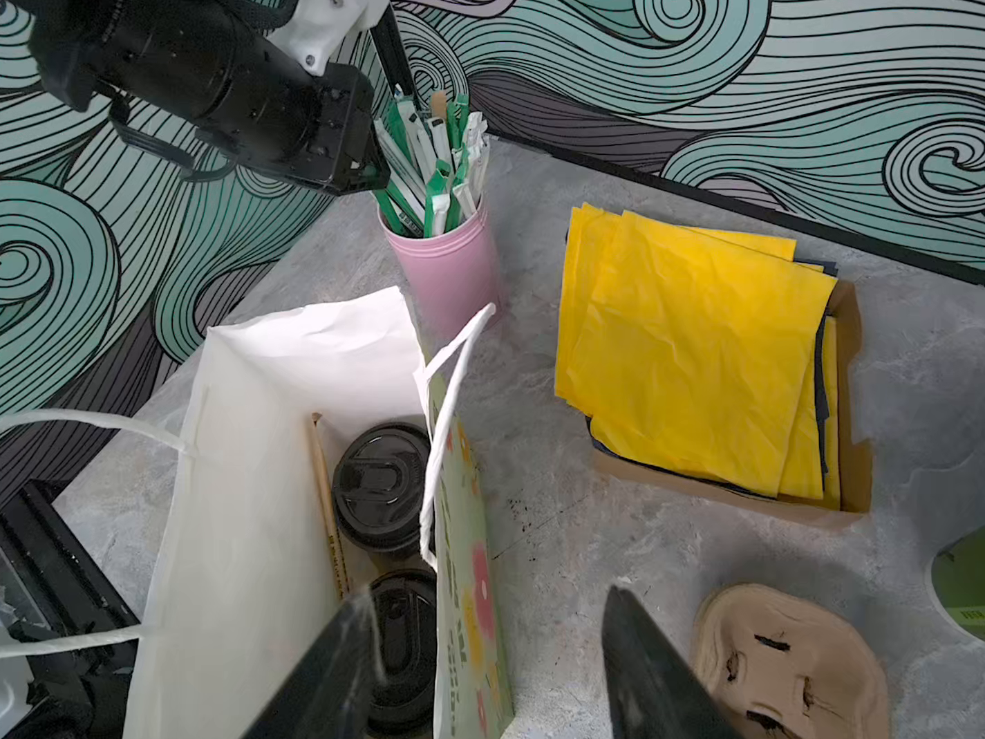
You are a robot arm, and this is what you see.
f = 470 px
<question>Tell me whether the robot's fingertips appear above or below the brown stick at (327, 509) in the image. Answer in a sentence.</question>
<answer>In the image, the robot's fingertips are below the brown stick at (327, 509).</answer>
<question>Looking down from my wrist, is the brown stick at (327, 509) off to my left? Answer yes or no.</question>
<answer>Yes.</answer>
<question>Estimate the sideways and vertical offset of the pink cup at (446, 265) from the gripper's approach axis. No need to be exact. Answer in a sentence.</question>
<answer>The sideways and vertical offset from the gripper's axis to the pink cup at (446, 265) is 0.03 m left and 0.05 m down.</answer>
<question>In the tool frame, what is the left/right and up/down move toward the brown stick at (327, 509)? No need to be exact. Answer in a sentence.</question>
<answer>Move the gripper 0.11 m left and 0.17 m down.</answer>
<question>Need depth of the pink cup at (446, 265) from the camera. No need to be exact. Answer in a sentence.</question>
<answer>The depth is 0.45 m.</answer>
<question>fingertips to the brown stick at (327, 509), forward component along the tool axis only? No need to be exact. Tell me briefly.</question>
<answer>0.20 m along the approach axis.</answer>
